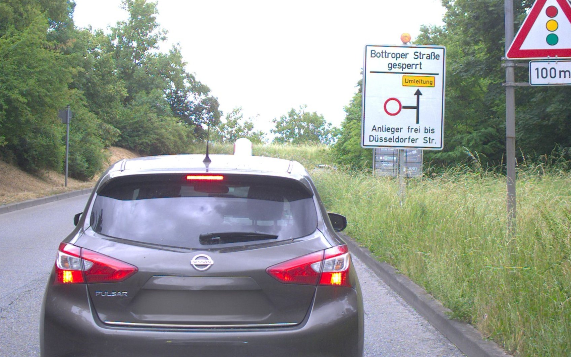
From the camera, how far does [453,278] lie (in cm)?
987

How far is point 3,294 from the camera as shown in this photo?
12.3m

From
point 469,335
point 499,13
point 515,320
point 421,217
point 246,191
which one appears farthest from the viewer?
point 499,13

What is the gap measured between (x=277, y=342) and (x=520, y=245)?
4081 millimetres

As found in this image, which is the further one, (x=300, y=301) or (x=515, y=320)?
(x=515, y=320)

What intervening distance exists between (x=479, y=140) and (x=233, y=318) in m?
28.4

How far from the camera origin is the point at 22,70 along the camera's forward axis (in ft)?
113

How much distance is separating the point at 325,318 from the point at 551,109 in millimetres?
26864

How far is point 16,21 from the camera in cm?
3712

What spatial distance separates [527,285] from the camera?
28.8ft

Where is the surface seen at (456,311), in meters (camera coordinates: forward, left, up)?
(9.74, -1.45, -1.12)

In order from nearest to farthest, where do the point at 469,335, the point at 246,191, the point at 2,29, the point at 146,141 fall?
the point at 246,191
the point at 469,335
the point at 2,29
the point at 146,141

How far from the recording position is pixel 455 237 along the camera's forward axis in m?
11.3

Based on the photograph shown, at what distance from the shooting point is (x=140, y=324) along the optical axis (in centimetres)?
582

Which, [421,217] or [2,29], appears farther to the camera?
[2,29]

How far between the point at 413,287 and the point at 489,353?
4181mm

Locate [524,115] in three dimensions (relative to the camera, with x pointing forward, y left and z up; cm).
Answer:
(3777, -784, 206)

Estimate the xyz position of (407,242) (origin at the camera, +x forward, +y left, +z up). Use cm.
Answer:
(1467, -155, -81)

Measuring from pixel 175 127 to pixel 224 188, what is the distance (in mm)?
66002

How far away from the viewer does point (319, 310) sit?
19.3ft

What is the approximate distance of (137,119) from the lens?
7100cm

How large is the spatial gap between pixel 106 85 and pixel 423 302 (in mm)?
49382
